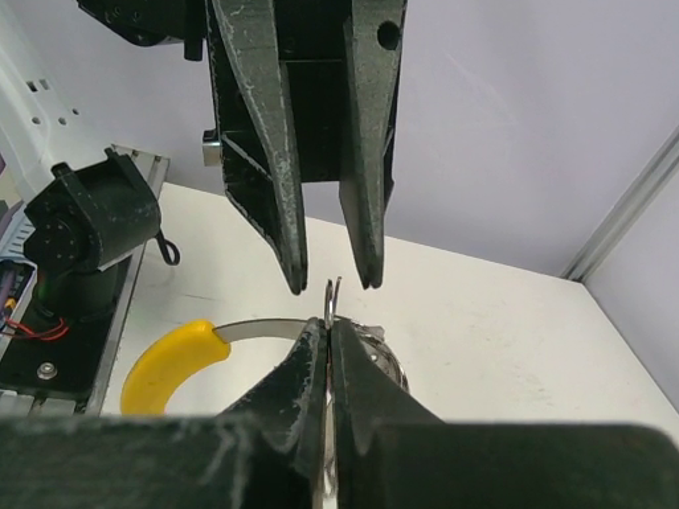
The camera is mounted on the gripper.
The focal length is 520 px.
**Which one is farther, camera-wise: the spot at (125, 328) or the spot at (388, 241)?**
The spot at (388, 241)

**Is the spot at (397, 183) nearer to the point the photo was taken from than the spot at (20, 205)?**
Nope

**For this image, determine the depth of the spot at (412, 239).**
0.852 m

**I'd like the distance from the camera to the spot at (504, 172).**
0.793 m

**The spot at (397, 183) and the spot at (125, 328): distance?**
0.460 m

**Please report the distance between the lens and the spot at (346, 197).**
0.181 m

